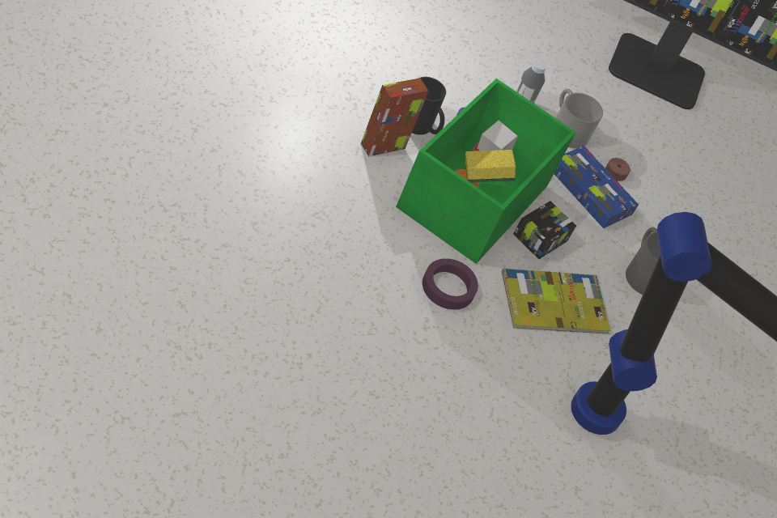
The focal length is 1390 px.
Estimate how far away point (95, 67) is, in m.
2.81
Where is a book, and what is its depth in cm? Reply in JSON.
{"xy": [555, 301], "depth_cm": 273.4}
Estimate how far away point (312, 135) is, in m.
2.85
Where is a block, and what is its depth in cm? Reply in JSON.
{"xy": [497, 138], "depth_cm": 281.2}
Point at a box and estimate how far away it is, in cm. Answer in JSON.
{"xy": [394, 116], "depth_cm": 278.6}
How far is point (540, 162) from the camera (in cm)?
290.6
